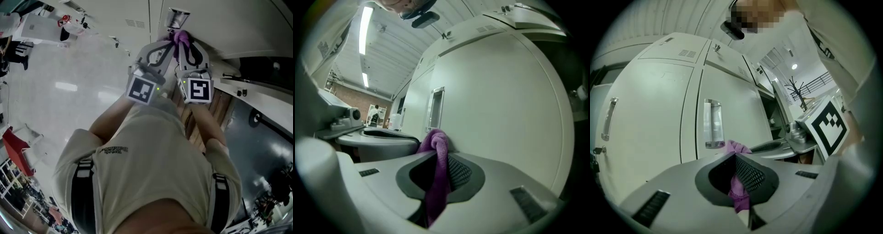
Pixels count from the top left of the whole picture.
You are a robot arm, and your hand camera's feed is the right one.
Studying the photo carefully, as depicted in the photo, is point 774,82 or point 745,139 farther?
point 774,82

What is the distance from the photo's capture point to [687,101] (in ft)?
0.47

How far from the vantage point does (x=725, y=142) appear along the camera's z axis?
0.478 feet

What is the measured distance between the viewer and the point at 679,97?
0.13m

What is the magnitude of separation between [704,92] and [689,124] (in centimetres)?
8.2

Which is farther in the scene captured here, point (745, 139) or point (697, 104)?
point (745, 139)

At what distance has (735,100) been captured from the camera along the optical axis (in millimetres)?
216

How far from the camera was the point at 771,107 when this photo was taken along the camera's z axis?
0.56 m

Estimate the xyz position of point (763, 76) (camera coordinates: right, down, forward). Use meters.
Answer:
(0.220, -0.336, 0.509)

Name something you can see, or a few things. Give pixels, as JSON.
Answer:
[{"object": "cloth", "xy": [737, 185]}, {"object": "clear door handle", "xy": [712, 125]}]

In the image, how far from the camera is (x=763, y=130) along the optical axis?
25.6 centimetres

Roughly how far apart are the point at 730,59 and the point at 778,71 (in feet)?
17.84

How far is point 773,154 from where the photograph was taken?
83 millimetres

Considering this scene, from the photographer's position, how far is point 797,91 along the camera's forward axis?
99.7cm

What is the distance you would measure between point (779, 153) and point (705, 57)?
399 millimetres

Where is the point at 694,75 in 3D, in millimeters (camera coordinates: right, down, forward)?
(-131, -128, 176)

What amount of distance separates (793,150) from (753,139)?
14.1cm

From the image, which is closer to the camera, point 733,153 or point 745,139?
point 733,153
